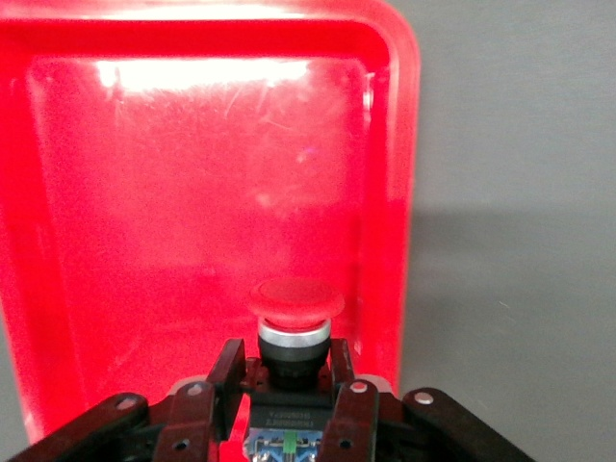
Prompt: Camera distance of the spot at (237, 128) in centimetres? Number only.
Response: 24.2

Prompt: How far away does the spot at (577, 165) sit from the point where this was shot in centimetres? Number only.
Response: 24.5

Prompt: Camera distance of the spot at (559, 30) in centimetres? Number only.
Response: 22.4

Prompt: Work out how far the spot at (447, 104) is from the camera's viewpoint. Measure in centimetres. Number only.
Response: 23.6

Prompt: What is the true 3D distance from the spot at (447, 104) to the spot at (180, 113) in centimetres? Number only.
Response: 17.1

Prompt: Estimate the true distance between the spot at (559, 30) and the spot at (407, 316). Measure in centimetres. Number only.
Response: 20.6

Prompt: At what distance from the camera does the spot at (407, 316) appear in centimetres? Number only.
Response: 27.4

